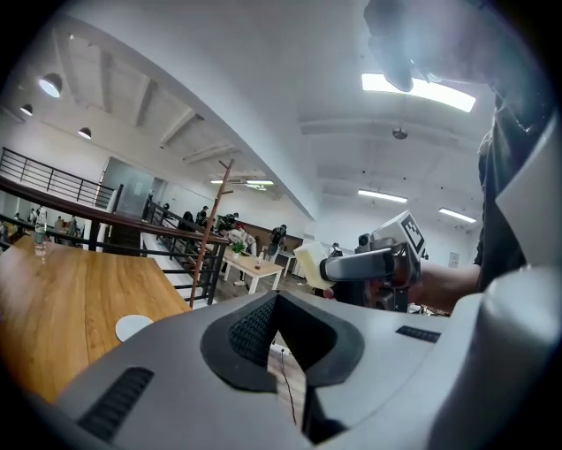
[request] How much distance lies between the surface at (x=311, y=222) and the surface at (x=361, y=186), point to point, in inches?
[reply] 75.1 inches
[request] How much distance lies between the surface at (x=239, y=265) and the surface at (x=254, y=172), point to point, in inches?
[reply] 152.6 inches
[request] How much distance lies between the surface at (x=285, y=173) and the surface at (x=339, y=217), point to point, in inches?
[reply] 104.0 inches
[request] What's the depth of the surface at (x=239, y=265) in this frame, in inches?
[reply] 61.8 inches
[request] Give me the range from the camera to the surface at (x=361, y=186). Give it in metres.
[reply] 3.396 metres
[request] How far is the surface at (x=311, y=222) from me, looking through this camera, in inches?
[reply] 171.4 inches
